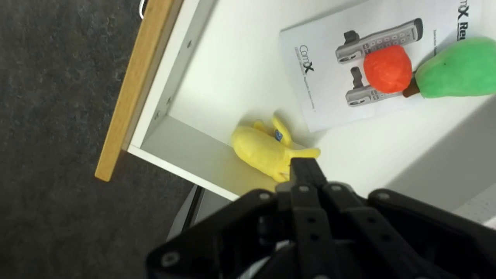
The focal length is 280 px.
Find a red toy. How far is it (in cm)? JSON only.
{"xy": [387, 69], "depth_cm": 32.0}
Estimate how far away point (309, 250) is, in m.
0.082
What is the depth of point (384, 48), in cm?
33.3
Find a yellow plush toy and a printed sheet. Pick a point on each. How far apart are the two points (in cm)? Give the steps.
Yellow plush toy: pixel (260, 148), depth ≈ 38.9 cm
Printed sheet: pixel (310, 92), depth ≈ 38.2 cm
Gap across the image ≈ 10.1 cm
Depth gap = 38.9 - 38.2 = 0.7 cm
Straight-line distance = √(gap across the image² + depth gap²) = √(10.1² + 0.7²) = 10.1 cm
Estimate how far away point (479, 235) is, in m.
0.096
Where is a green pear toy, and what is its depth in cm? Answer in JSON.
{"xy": [457, 70], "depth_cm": 29.5}
